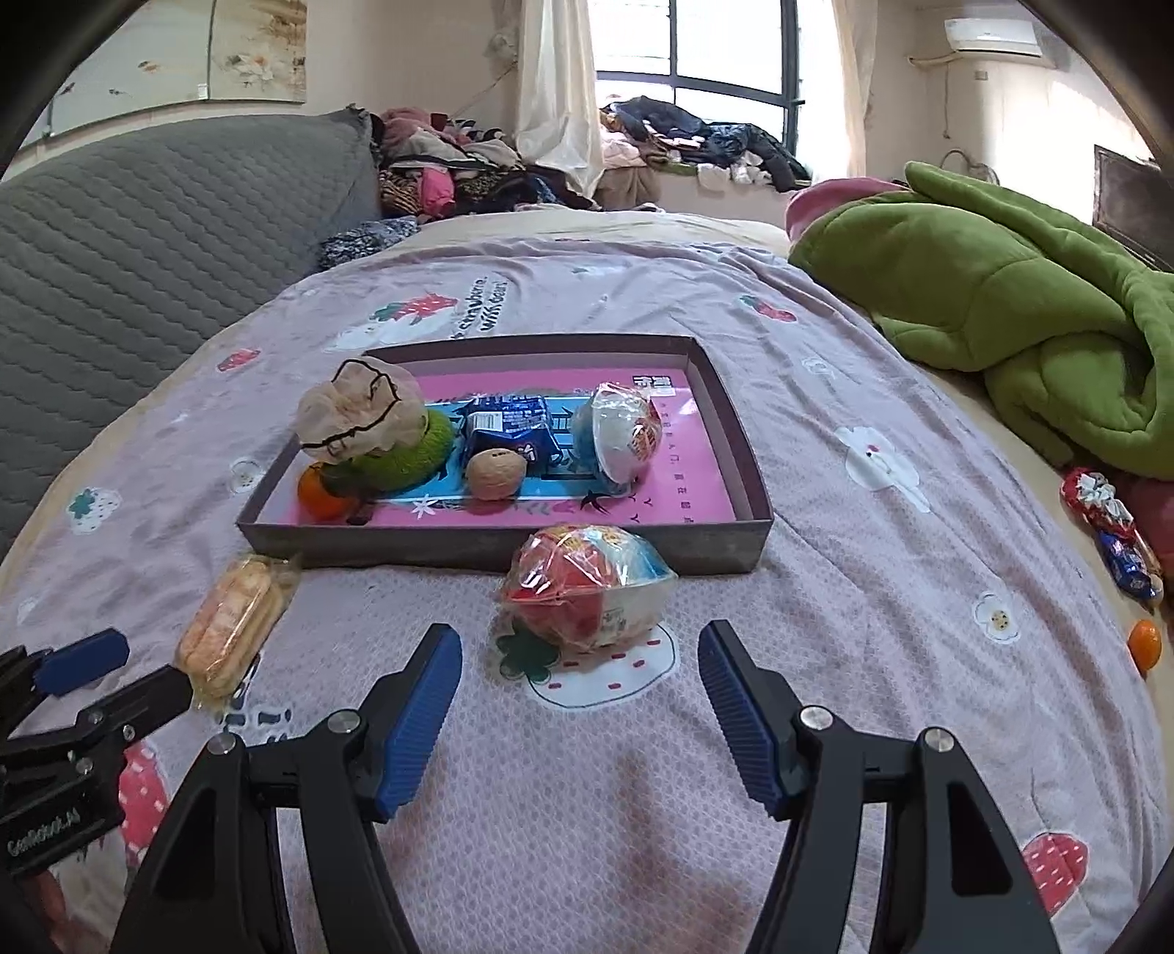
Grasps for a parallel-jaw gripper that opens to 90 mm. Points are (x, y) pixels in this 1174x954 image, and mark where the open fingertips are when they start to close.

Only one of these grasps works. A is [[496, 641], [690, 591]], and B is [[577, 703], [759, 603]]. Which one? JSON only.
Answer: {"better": "A", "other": "misses"}

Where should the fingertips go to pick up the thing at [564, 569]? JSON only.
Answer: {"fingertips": [[495, 653], [679, 569]]}

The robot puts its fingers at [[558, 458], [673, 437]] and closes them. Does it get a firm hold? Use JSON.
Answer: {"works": true}

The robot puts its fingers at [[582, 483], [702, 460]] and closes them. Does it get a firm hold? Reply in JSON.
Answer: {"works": false, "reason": "slips"}

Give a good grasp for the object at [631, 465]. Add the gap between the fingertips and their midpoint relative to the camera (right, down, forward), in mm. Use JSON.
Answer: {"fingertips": [[554, 448], [680, 448]], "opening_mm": 74, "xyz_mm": [20, -38, 260]}

